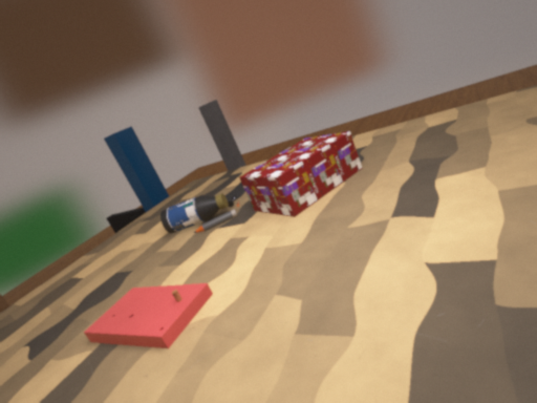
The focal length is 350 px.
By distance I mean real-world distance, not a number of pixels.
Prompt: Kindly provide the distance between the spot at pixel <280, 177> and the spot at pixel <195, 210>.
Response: 9.3 inches.

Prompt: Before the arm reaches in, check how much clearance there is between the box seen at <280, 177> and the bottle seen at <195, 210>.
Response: 2.9 inches.

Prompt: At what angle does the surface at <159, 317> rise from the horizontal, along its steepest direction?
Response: 0 degrees.

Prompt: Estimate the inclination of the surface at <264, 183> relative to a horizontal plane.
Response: 90 degrees.

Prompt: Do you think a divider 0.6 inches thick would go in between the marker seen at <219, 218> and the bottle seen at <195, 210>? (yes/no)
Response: Yes.

